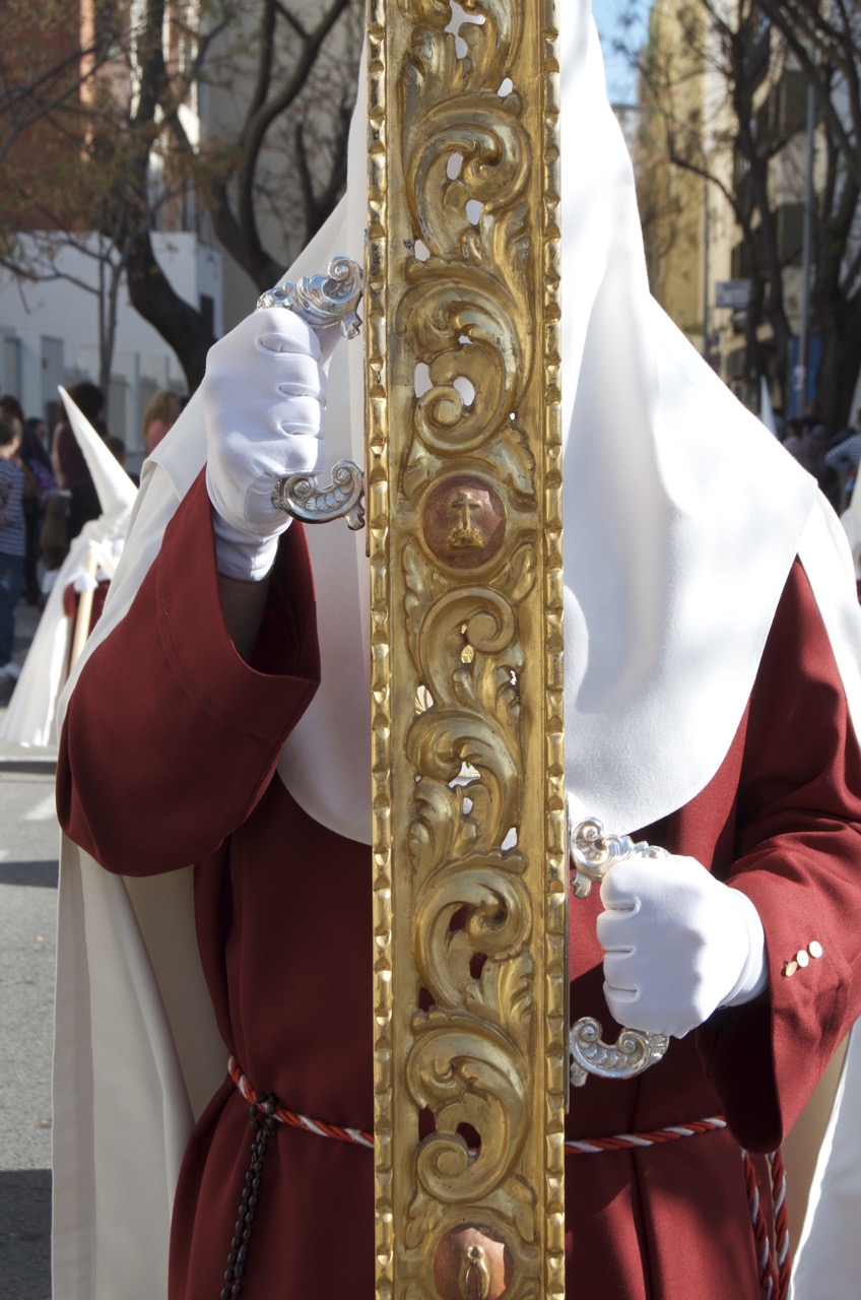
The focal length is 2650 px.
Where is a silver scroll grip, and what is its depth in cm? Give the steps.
Pixel: (320, 315)
Endpoints: (323, 523), (333, 258)
Apparent size = sqrt((333 - 323)^2 + (523 - 258)^2) = 265 px
Actual size: about 17.7 cm
Distance = focal length * actual size / apparent size = 2650 * 17.7 / 265 = 177.0 cm
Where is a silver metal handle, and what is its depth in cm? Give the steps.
Pixel: (589, 1029)
Endpoints: (595, 818), (612, 1078)
Apparent size = sqrt((612 - 595)^2 + (1078 - 818)^2) = 261 px
Actual size: about 17.3 cm
Distance = focal length * actual size / apparent size = 2650 * 17.3 / 261 = 175.7 cm
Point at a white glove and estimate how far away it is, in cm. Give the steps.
Pixel: (262, 432)
Endpoints: (239, 577), (280, 307)
Apparent size = sqrt((280 - 239)^2 + (577 - 307)^2) = 273 px
Actual size: about 19.1 cm
Distance = focal length * actual size / apparent size = 2650 * 19.1 / 273 = 185.4 cm
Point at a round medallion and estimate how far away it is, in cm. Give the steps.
Pixel: (463, 521)
Endpoints: (463, 474), (464, 569)
Apparent size = sqrt((464 - 463)^2 + (569 - 474)^2) = 95 px
Actual size: about 5.8 cm
Distance = focal length * actual size / apparent size = 2650 * 5.8 / 95 = 161.8 cm
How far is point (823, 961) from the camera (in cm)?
197.9
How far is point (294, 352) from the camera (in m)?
1.837
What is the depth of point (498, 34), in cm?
162.2
